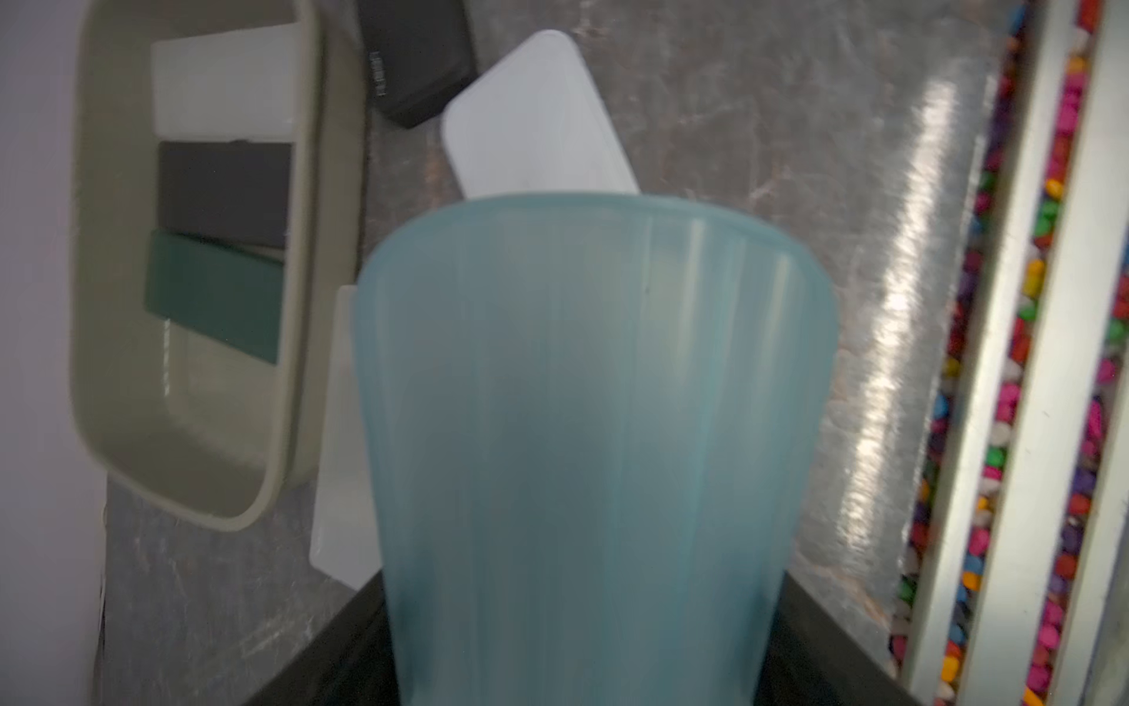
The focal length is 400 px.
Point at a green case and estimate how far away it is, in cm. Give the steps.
Location: (213, 287)
Edges: (203, 334), (230, 246)
Size in pixels = √((230 − 203)² + (334 − 246)²) = 92 px
Actual size ≈ 7.2 cm
Distance = focal length × actual size / size in pixels = 400 × 7.2 / 92 = 31.3 cm
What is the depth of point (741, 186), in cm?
20.5
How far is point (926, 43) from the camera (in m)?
0.176
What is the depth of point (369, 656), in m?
0.068
